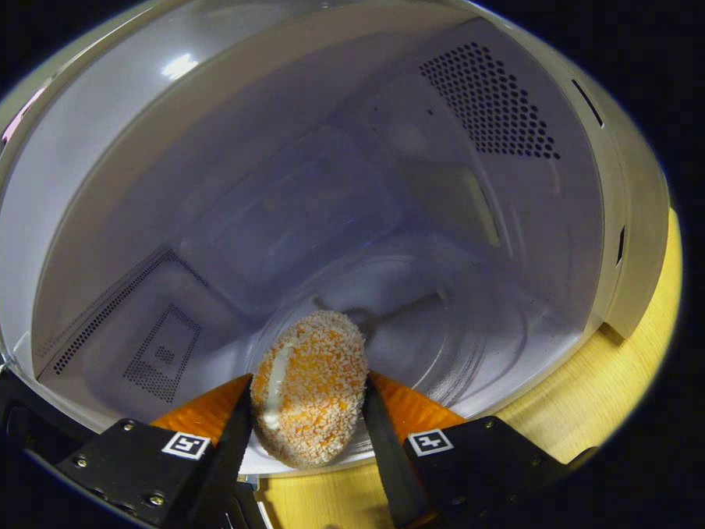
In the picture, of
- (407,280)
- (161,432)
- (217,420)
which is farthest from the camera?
(407,280)

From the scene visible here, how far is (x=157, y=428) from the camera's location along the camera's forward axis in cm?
4.9

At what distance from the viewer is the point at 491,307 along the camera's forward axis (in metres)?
0.160

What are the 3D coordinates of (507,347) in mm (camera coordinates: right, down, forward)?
(103, 57, 131)

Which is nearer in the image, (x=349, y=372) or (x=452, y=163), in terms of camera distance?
(x=349, y=372)

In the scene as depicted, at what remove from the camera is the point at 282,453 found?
85 millimetres

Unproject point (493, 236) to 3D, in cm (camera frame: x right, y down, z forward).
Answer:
(10.1, -2.3, 15.7)

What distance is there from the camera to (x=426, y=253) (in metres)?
0.240

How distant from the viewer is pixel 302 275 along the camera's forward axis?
0.315 meters

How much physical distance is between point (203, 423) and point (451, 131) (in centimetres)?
20.5

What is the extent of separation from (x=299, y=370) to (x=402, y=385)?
5.5 cm

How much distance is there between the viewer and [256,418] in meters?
0.094

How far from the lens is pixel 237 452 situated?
6.4cm

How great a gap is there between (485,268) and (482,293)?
2.6 centimetres

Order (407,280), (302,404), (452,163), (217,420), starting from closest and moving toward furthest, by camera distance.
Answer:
(217,420) < (302,404) < (452,163) < (407,280)

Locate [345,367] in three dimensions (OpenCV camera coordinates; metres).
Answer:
(-0.002, 0.057, 0.113)

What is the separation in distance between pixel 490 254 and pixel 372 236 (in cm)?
15.9

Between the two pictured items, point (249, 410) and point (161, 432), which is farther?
point (249, 410)

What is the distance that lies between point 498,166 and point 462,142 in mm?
27

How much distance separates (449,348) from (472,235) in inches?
3.87

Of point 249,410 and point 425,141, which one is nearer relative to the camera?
point 249,410

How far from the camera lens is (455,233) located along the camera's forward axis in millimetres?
211

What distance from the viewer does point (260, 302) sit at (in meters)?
0.314
